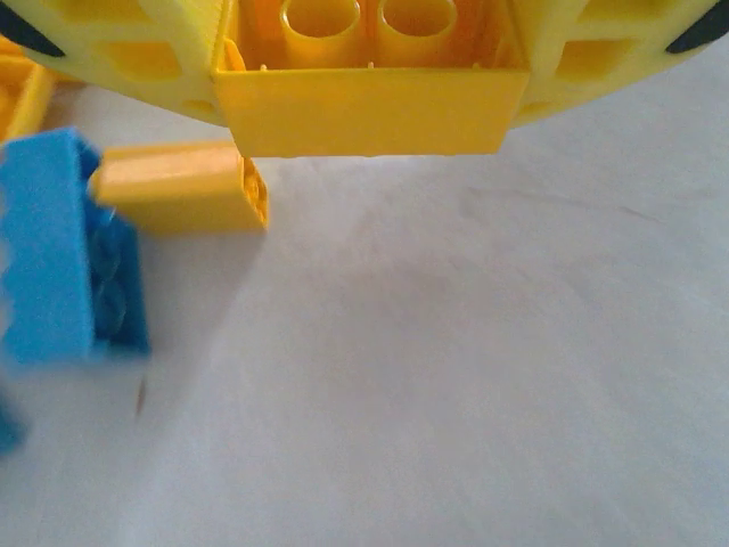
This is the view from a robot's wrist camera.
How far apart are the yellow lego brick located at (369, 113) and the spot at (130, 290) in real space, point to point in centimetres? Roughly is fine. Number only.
11

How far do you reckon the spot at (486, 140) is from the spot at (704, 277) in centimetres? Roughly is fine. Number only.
11

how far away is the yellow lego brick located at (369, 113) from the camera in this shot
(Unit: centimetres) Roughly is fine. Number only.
7

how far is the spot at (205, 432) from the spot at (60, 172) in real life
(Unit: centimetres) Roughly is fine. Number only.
8

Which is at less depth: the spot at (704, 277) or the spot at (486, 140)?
spot at (486, 140)

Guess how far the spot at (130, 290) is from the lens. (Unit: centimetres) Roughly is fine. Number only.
14

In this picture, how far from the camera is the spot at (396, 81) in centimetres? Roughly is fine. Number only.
7

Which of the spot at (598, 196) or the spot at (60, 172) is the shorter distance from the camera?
spot at (60, 172)

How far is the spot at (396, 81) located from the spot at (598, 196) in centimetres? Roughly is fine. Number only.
11

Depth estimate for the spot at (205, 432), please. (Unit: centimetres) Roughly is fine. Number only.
13

